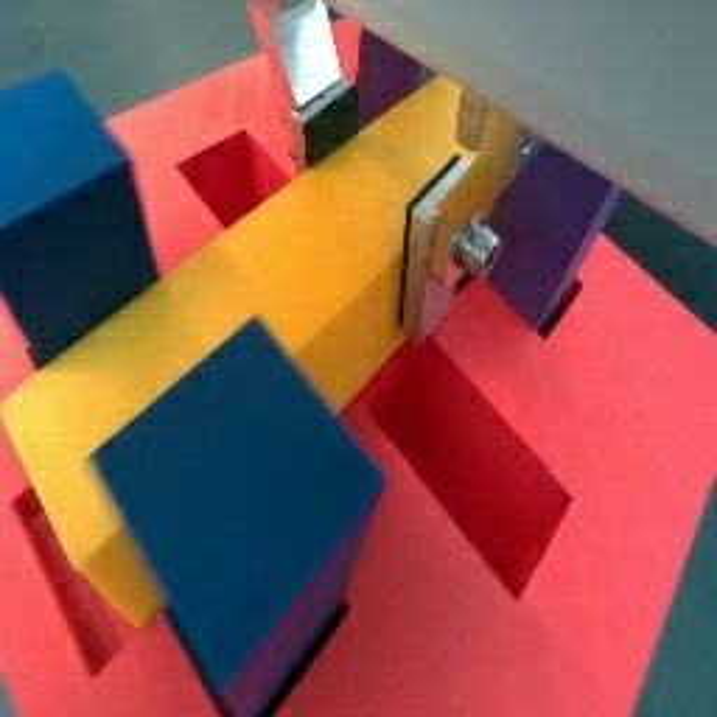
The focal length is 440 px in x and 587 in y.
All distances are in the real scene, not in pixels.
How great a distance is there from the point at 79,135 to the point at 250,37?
26.9cm

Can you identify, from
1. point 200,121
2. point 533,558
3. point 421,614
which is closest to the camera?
point 421,614

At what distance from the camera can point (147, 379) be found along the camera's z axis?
9.0 centimetres

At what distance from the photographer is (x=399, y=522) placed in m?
0.121

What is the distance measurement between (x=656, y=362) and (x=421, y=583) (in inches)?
4.60

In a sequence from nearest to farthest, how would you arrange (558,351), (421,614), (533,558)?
(421,614)
(533,558)
(558,351)

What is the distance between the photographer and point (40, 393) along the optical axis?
8.6 cm

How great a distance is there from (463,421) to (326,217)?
0.076 metres

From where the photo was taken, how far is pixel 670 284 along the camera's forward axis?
239 mm

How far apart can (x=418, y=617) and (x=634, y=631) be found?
0.199 feet

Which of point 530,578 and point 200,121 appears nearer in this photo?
point 530,578

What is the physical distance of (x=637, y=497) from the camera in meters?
0.137

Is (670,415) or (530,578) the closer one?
(530,578)

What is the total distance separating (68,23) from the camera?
0.285 meters

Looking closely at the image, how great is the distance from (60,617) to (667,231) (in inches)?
11.35

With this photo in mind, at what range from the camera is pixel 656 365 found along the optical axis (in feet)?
0.533

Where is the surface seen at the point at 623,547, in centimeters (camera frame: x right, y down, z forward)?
(8.1, 4.2, 12.8)

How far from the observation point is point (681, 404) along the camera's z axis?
0.156 metres

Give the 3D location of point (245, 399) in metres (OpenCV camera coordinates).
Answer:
(-0.015, 0.004, 0.064)

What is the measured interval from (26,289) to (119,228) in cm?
1.8

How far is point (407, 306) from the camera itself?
126mm

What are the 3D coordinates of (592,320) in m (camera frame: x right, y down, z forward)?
(0.093, -0.011, 0.168)

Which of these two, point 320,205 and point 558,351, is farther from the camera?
point 558,351
